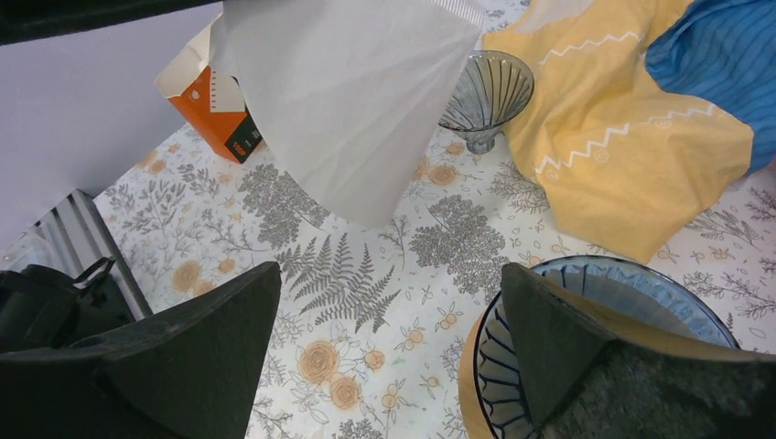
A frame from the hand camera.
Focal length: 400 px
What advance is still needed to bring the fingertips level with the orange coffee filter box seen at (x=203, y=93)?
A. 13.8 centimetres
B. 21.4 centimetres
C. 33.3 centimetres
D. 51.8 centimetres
C. 33.3 centimetres
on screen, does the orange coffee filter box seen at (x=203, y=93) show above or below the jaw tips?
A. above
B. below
A. above
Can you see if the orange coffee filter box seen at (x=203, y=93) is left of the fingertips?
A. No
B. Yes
B. Yes
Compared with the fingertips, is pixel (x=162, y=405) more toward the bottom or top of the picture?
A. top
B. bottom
B. bottom
